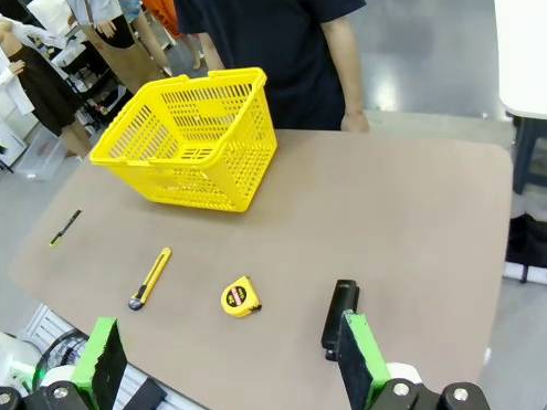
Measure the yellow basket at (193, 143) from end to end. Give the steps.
Actual span ≈ 38.2 cm
Opposite edges: (101, 140), (275, 140)
Span in the image = 275 − 101 = 174 px
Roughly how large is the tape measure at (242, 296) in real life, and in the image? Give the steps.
Actual span ≈ 6.0 cm
Opposite edges: (222, 307), (254, 291)
Span in the image = √((254 − 222)² + (307 − 291)²) = 36 px
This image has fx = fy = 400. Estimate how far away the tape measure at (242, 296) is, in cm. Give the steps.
Distance from the camera = focal length × actual span ÷ span in the image = 400 × 6.0 ÷ 36 = 66.7 cm
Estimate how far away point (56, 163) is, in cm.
332.0
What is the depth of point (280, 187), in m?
0.798
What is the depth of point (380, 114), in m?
2.066
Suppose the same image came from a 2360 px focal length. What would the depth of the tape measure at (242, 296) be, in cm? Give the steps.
Distance from the camera = focal length × actual span ÷ span in the image = 2360 × 6.0 ÷ 36 = 393.3 cm
